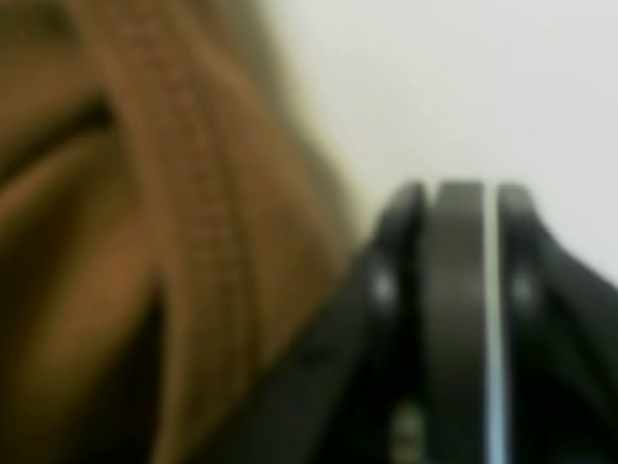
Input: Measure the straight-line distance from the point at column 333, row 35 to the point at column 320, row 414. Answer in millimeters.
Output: 101 mm.
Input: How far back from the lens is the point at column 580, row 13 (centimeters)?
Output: 15.3 cm.
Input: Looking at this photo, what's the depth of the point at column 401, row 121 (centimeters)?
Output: 15.8 cm.
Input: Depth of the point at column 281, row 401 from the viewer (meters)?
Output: 0.078 m.
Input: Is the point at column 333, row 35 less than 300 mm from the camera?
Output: Yes.
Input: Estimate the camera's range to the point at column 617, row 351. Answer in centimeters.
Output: 7.7 cm.
